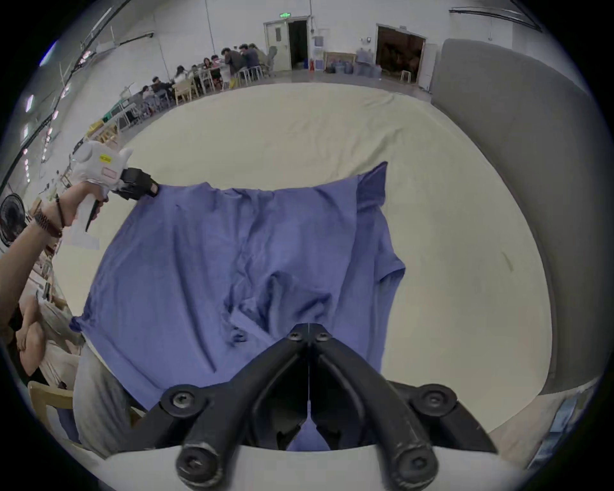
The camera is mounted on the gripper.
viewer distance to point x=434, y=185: 30.5 cm
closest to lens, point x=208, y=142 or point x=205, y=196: Point x=205, y=196
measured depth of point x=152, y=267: 22.5 cm
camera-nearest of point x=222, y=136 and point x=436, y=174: Point x=436, y=174
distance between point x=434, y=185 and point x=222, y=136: 56.3 cm
